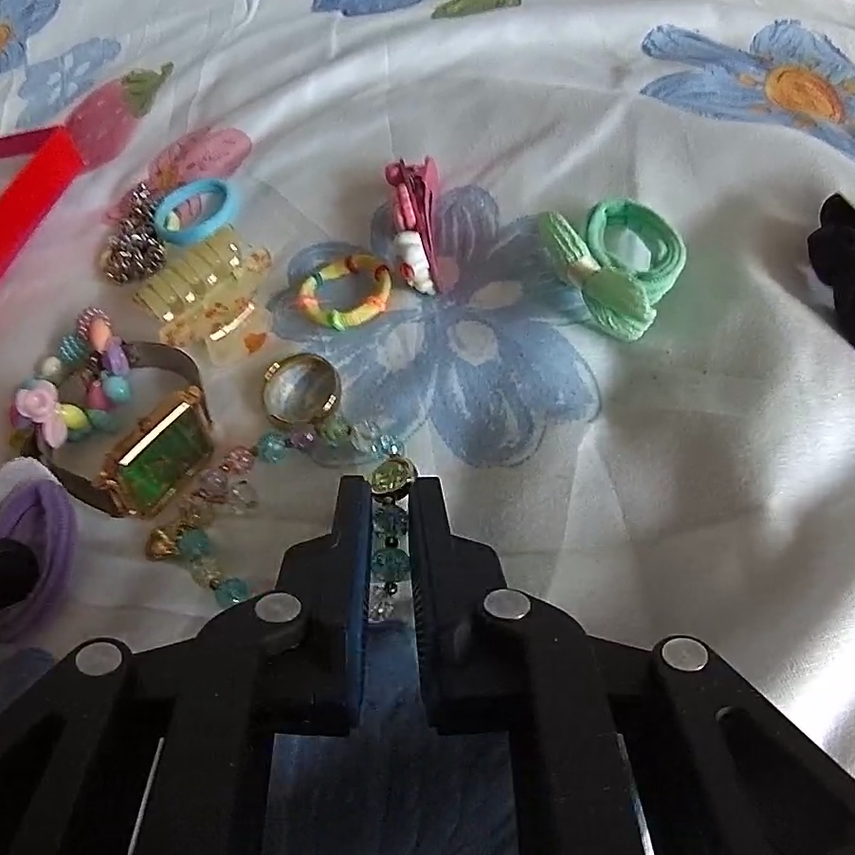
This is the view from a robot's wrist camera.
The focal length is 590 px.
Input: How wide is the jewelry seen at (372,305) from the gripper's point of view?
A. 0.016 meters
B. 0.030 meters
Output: B
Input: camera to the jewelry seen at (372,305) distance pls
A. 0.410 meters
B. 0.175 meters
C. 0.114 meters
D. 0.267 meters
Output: B
